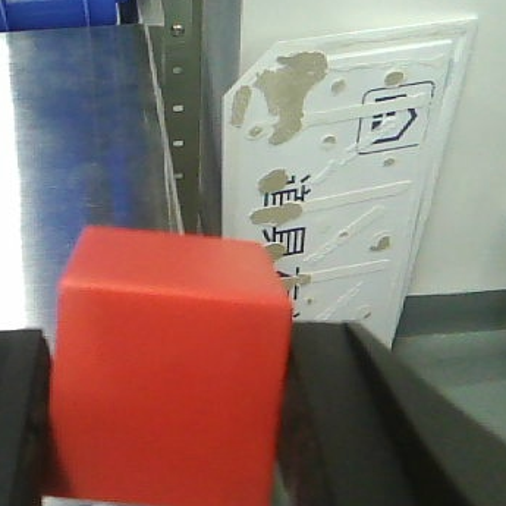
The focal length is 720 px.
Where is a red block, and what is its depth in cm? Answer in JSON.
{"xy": [176, 323], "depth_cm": 9.8}
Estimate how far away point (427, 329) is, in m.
1.27
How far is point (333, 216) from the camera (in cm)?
100.4
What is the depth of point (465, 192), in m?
1.05
